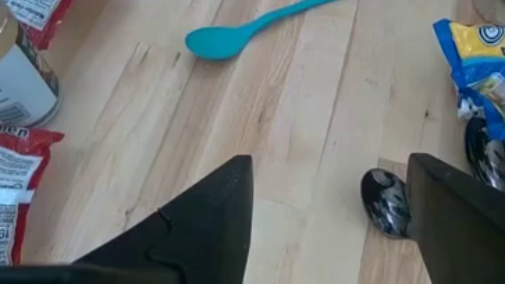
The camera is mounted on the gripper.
Sighting down the gripper, is the teal spoon near (x=270, y=18) within 1 inch of that line?
Nope.
